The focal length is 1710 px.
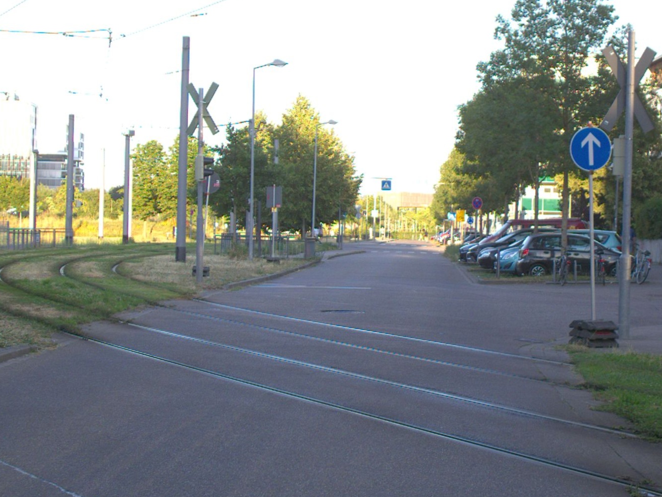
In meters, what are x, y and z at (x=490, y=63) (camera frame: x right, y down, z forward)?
(4.75, -5.49, 51.15)

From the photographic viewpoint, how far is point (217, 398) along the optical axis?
14728 millimetres

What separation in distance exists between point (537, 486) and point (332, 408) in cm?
424

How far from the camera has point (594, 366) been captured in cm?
1881

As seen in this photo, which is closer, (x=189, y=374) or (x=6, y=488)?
(x=6, y=488)

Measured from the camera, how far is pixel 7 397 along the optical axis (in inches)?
569

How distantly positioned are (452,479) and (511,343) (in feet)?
41.2

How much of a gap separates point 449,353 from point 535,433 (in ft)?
26.5

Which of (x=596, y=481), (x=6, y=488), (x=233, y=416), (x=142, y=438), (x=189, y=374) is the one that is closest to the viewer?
(x=6, y=488)

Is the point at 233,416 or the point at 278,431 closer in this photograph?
the point at 278,431

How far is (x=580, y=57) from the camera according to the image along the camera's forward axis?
2007 inches

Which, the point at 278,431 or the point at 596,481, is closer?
the point at 596,481

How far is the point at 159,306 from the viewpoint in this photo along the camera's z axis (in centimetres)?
2897

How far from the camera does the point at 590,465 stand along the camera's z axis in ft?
36.4

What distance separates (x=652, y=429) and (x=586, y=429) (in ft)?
1.66

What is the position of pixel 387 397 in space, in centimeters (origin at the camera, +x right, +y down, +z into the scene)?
(50, 132, 1530)

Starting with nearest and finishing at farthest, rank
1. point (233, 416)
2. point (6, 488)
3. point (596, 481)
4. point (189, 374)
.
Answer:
point (6, 488) → point (596, 481) → point (233, 416) → point (189, 374)

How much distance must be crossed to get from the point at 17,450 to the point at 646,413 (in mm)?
5420

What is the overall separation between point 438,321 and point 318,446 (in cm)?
1582

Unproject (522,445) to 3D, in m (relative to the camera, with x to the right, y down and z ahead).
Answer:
(1.37, 1.40, 12.28)

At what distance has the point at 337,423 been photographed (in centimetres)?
1312

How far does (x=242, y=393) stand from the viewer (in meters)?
15.4

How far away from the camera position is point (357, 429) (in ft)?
42.3
